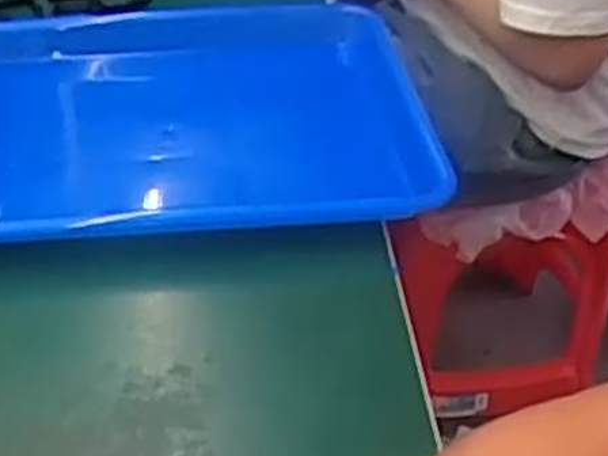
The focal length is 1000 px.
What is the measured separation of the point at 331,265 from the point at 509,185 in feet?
1.765

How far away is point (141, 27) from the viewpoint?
0.743m

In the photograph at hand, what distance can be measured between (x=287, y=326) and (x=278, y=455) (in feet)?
0.294

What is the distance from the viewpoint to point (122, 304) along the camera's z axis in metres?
0.569

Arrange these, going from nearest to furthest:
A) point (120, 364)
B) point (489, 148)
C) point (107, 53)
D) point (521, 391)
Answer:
point (120, 364)
point (107, 53)
point (489, 148)
point (521, 391)

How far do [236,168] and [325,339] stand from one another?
6.83 inches

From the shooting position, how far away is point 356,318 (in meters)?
0.564

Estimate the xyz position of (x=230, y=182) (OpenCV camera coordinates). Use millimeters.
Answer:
(-50, -31, 675)

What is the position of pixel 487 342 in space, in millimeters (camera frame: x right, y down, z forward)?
(276, 176, 1578)

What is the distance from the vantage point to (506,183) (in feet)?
3.585

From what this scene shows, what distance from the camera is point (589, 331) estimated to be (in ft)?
4.346

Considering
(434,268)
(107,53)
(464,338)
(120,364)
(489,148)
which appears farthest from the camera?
(464,338)

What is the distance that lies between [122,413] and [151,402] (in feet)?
0.052

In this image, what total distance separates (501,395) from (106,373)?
0.877 meters

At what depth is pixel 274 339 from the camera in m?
0.545

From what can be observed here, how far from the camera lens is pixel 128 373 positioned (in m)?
0.516

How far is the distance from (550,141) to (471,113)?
9.5 centimetres

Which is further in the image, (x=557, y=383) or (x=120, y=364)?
(x=557, y=383)

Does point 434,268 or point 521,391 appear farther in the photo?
point 521,391

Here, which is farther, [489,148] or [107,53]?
[489,148]

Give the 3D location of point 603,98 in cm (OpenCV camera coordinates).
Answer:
(28.5, -12.5, 103.0)

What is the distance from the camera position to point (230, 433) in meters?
0.491

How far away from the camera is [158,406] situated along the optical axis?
502mm
